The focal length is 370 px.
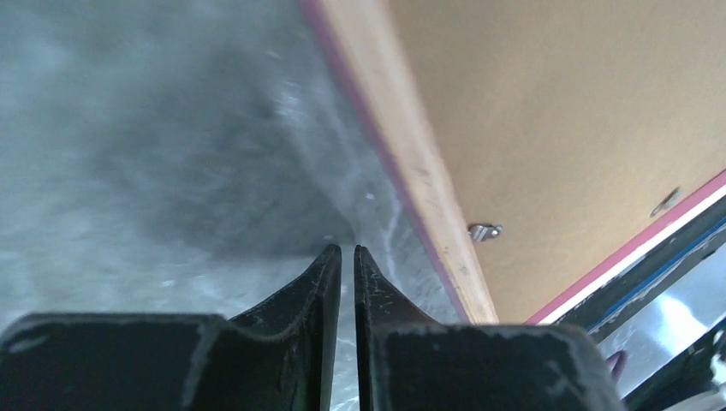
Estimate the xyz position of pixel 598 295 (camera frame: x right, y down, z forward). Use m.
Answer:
(0.203, 0.076, 0.315)

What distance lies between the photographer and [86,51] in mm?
84

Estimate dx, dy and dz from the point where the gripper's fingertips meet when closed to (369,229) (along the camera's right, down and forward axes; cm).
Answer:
(0.9, -0.8, 0.5)

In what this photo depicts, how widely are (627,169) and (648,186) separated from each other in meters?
0.040

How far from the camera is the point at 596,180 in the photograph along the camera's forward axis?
0.208 metres

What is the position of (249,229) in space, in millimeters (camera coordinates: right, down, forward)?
(-39, 8, 130)

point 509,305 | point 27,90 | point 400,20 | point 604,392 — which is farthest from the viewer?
point 509,305

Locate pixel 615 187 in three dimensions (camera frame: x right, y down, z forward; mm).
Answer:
(154, -12, 222)

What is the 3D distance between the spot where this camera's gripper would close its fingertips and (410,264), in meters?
0.043

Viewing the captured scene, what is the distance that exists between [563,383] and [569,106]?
165mm

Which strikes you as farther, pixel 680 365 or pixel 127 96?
pixel 680 365

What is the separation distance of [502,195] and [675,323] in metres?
0.514

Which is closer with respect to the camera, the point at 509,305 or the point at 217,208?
the point at 217,208

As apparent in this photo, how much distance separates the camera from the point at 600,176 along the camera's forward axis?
0.208 meters

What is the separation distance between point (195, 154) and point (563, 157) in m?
0.167

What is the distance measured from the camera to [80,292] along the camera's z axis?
11.5 cm

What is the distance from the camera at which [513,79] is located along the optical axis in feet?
0.464

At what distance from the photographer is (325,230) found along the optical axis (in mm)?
145

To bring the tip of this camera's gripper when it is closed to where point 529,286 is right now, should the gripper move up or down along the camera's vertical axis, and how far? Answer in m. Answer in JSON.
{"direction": "down", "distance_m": 0.035}

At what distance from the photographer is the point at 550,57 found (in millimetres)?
143

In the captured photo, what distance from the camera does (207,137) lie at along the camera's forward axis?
0.106m

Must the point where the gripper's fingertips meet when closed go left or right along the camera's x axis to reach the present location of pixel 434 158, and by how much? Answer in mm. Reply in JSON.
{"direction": "right", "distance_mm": 34}

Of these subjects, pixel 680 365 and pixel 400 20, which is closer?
pixel 400 20

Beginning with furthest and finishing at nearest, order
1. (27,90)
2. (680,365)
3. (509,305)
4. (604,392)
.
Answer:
1. (680,365)
2. (509,305)
3. (27,90)
4. (604,392)

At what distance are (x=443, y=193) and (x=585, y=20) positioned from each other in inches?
3.35

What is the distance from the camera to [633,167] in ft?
0.715

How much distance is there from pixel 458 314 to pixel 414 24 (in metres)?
0.170
